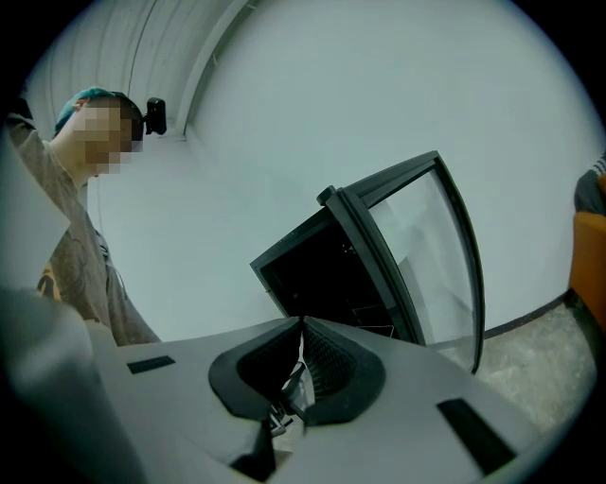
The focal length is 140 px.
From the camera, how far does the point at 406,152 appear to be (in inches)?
16.61

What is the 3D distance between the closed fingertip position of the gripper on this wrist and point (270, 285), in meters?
0.364

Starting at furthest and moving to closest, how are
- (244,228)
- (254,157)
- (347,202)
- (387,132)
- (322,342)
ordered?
(244,228) → (254,157) → (387,132) → (347,202) → (322,342)

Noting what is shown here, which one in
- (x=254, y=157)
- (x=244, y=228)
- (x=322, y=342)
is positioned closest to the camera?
(x=322, y=342)

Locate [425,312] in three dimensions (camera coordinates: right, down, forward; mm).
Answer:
(584, 329, 527)

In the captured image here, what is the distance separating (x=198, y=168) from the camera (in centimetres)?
104.3

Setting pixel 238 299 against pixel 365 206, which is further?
pixel 238 299

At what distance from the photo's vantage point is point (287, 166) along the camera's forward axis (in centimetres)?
69.2

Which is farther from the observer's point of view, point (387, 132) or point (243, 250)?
point (243, 250)

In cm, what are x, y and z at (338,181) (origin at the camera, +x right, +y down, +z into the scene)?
(15.4, -28.3, 60.1)

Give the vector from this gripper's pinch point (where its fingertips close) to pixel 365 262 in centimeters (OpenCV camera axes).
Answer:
(10.0, -2.6, 9.8)

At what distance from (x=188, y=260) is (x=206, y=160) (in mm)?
849

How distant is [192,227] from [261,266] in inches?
32.68

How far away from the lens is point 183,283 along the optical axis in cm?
72.3

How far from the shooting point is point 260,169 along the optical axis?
774 millimetres

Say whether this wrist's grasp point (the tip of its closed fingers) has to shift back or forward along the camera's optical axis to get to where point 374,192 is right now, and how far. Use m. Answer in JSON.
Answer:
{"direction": "forward", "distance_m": 0.089}

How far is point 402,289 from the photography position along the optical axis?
0.182 meters

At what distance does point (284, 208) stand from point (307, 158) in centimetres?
29.3

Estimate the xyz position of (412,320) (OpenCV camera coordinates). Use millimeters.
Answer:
(174, 123, 181)

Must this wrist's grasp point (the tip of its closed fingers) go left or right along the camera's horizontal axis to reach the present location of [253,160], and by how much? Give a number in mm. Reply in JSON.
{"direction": "left", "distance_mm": 303}

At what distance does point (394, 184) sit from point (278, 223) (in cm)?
69.9

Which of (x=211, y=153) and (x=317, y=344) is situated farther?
(x=211, y=153)

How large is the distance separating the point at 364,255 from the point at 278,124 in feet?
2.639

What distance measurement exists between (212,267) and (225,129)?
0.998 m

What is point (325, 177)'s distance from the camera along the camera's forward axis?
622 mm

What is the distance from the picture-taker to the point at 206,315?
74.0 cm

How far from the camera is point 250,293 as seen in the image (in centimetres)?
94.7
